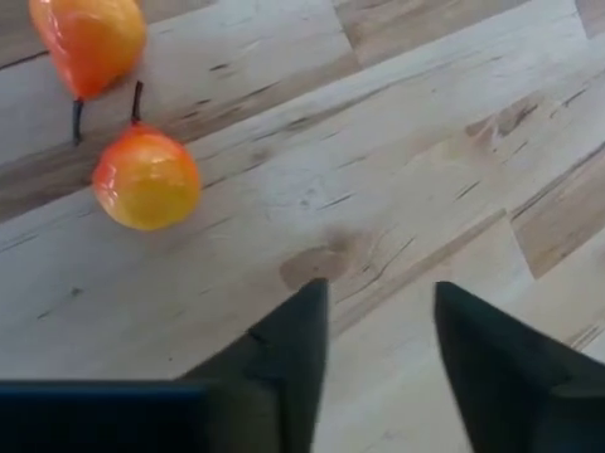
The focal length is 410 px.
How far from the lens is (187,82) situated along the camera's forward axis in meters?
0.157

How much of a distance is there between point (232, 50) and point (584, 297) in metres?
0.221

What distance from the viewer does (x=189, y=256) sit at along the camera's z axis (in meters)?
0.158

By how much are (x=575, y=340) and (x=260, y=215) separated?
0.619 feet

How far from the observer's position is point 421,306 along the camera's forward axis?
7.31 inches

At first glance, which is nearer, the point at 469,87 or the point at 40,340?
the point at 40,340

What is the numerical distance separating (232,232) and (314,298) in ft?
0.265

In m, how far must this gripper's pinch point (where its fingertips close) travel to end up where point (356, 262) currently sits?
0.069

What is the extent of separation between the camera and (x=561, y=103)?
0.209 meters

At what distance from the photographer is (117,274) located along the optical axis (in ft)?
0.497

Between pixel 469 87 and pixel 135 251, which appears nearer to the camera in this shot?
pixel 135 251

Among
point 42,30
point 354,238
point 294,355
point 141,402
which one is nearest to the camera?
point 141,402

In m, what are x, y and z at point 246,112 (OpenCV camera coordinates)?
(-0.021, -0.045, 0.163)

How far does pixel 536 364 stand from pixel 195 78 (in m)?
0.146

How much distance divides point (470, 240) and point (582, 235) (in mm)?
78

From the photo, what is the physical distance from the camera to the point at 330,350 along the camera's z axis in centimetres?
17.4

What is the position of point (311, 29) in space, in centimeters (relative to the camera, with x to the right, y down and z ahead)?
(0.4, -8.2, 17.0)

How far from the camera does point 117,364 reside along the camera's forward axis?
15.2 centimetres

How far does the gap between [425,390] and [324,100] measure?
140 millimetres

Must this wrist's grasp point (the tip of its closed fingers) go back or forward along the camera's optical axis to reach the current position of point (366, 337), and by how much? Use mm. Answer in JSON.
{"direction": "forward", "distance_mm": 71}

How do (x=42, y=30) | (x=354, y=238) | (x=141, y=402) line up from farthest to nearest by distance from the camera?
(x=354, y=238), (x=42, y=30), (x=141, y=402)

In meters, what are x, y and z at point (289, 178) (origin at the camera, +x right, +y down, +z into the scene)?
(-0.005, -0.020, 0.168)

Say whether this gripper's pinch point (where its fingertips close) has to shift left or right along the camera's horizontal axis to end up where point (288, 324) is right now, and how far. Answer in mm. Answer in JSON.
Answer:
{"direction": "left", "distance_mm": 23}

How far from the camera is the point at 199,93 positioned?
6.24 inches

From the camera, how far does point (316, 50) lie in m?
0.171

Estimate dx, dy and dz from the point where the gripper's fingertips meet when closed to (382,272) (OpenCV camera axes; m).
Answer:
(0.015, 0.000, 0.072)

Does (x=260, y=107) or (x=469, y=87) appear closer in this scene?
(x=260, y=107)
